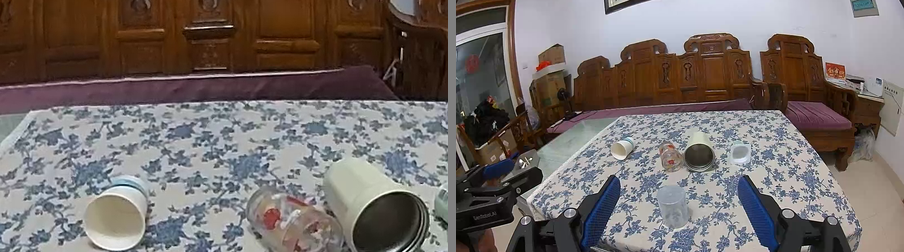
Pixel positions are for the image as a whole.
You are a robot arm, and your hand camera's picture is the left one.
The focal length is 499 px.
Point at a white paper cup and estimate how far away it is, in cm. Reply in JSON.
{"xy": [118, 214], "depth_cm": 53.4}
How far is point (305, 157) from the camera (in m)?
0.755
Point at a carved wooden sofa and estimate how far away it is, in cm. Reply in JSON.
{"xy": [114, 4], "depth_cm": 151.0}
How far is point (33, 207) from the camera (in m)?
0.614
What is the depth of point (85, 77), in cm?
156.8
